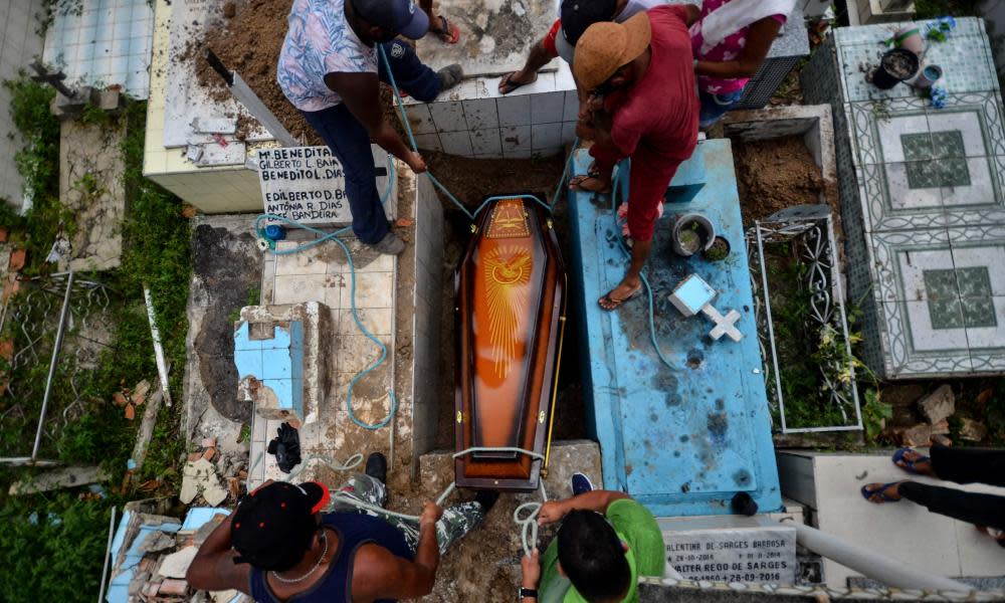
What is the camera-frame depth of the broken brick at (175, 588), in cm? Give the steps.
Opposite edges: (158, 588), (188, 589)
Real size across the view ≈ 23.7 cm
Size in the image = √((188 − 158)² + (589 − 588)²) = 30 px
Focal length ≈ 470 px
Distance = focal length × real size / size in the image = 470 × 23.7 / 30 = 371.3 cm
